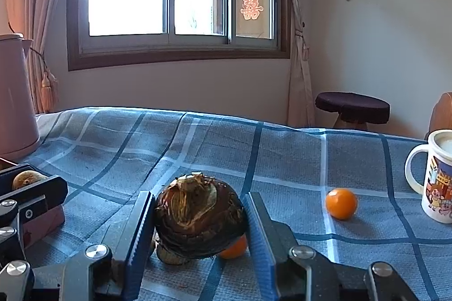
1. Determine the physical width of the dark scaly fruit seen at (199, 216).
1.4 in
2. Could you estimate how far the dark scaly fruit seen at (199, 216) is from the camera?
4.0 in
